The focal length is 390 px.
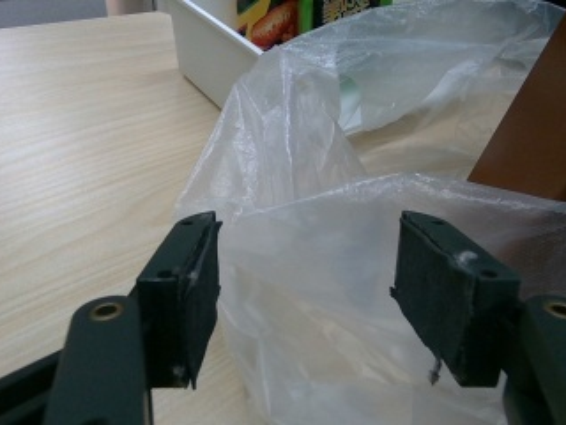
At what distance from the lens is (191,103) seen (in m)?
0.352

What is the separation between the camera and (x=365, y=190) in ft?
0.363

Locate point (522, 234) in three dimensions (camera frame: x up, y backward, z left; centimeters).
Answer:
(-0.6, -10.2, -6.4)

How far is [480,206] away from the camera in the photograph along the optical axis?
10.0 centimetres

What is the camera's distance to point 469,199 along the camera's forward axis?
0.325 feet

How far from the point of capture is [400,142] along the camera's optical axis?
332mm

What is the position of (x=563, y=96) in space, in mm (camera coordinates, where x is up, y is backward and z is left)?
(38, -127, -93)

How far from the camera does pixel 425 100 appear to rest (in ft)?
0.954

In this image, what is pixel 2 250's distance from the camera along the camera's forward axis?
8.42 inches

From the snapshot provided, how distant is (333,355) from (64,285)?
0.146 metres

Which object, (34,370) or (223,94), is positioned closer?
(34,370)

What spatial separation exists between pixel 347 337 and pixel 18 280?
0.177 m

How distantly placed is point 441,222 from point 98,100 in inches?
13.05

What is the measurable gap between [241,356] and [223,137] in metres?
0.100

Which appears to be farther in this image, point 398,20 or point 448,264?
point 398,20

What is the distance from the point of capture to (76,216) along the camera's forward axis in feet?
0.784

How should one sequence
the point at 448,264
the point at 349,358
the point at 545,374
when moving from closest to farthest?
the point at 545,374 → the point at 448,264 → the point at 349,358
